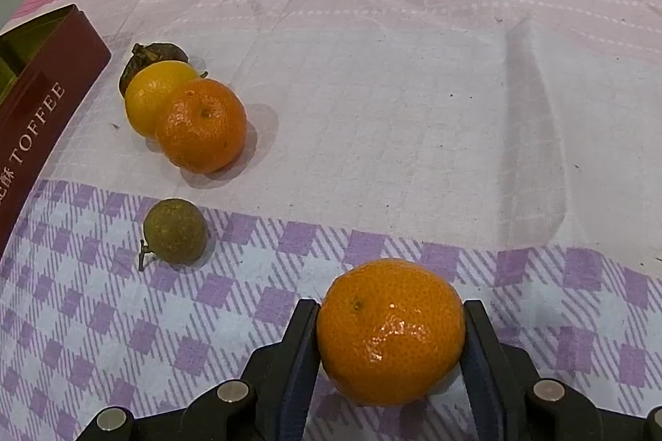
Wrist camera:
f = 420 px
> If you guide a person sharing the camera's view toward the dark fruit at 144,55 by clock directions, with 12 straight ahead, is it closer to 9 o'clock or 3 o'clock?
9 o'clock
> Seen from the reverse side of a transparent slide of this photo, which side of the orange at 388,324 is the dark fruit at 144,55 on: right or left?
right
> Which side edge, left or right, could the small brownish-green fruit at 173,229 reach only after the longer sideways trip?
right
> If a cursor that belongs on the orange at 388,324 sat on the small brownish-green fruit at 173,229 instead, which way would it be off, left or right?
left
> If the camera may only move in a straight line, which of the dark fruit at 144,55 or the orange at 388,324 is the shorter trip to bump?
the orange
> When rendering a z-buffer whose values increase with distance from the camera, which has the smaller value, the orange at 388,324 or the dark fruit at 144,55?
the orange
